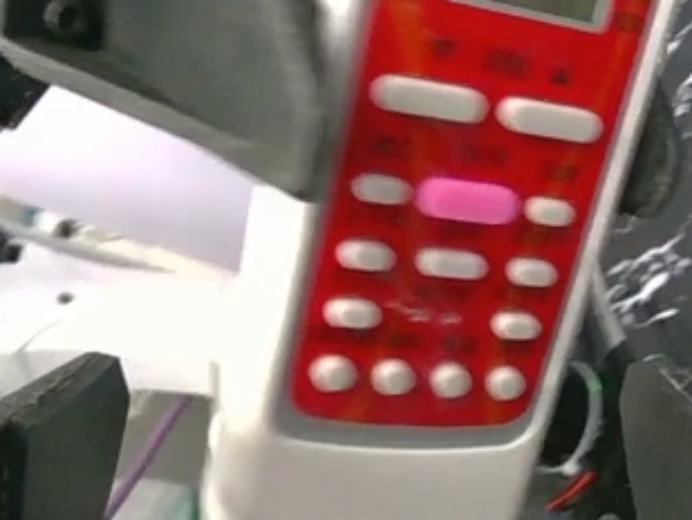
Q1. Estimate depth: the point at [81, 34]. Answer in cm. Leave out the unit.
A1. 16.8

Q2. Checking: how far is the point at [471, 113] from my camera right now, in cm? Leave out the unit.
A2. 13.1

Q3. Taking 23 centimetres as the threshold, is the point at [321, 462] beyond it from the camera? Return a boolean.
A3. False

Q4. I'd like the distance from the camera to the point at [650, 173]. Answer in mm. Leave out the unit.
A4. 145

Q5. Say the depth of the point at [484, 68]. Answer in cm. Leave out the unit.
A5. 13.0

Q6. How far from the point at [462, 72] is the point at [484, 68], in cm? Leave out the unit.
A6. 0.3

